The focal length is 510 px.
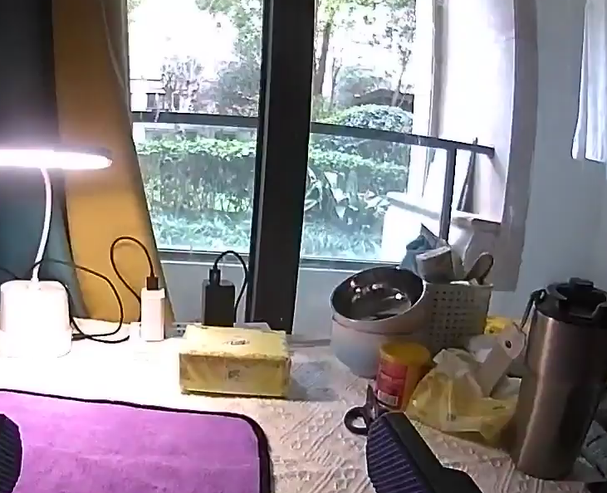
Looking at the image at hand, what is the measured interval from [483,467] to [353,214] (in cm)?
236.9

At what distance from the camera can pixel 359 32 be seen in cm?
253.4

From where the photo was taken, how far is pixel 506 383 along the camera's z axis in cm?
48.3

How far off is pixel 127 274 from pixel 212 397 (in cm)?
22.5

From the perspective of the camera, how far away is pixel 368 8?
2506 mm

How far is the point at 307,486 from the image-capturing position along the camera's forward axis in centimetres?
38.9

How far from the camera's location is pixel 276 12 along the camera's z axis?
73.3 centimetres

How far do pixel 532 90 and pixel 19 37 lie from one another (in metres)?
2.317

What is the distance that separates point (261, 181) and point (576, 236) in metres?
2.187

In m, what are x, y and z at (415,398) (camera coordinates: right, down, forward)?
(0.122, 0.156, 0.513)

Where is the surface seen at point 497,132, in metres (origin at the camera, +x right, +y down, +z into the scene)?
(0.982, -0.562, 2.378)

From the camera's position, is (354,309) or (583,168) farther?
(583,168)

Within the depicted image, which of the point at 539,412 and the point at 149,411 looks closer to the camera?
the point at 539,412

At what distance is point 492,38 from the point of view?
2.354m

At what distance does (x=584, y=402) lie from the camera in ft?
1.280

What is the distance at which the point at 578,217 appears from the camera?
2366 mm

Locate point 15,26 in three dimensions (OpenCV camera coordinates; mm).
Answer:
(-350, -291, 534)

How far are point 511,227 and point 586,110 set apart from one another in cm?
74.5

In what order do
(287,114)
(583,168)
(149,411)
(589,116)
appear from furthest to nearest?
1. (583,168)
2. (589,116)
3. (287,114)
4. (149,411)

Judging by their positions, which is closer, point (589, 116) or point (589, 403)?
point (589, 403)

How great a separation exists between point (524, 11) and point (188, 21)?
160.6 cm

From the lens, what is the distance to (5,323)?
57.9cm

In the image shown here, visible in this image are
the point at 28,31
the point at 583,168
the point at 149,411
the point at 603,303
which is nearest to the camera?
the point at 603,303
